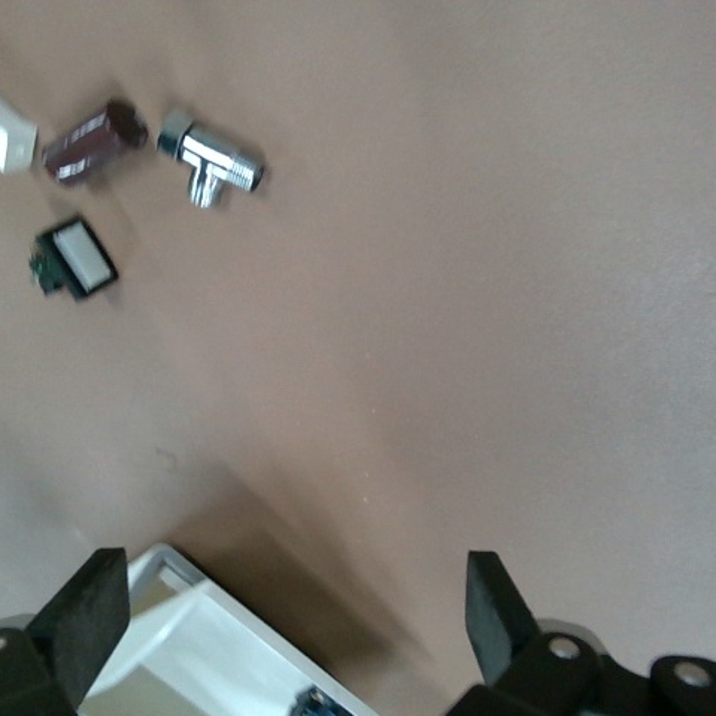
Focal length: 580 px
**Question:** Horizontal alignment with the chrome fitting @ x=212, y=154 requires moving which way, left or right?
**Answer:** left

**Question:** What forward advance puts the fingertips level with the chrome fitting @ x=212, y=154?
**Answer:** 6.5 inches

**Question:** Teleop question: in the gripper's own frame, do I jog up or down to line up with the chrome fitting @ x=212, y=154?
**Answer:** up

